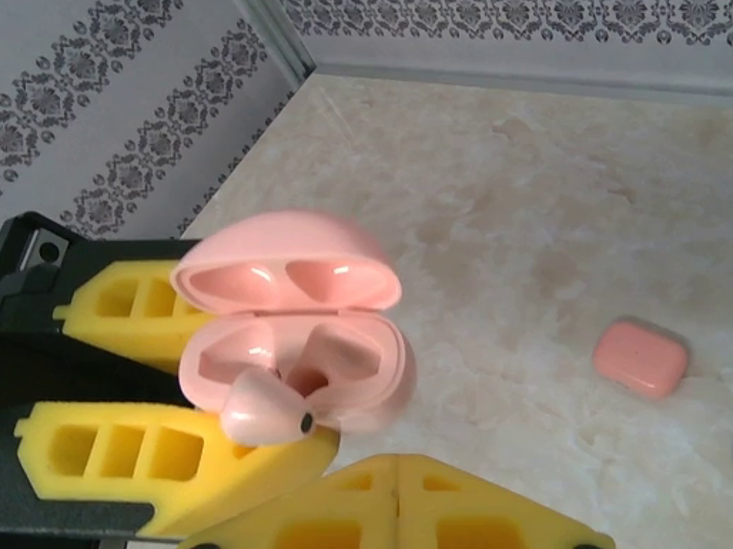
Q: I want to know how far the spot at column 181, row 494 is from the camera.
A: 112 millimetres
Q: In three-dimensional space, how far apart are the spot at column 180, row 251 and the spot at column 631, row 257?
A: 405 millimetres
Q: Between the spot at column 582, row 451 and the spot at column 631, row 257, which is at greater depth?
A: the spot at column 631, row 257
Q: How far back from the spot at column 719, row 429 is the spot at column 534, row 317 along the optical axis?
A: 105 millimetres
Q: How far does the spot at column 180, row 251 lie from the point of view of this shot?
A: 139 millimetres
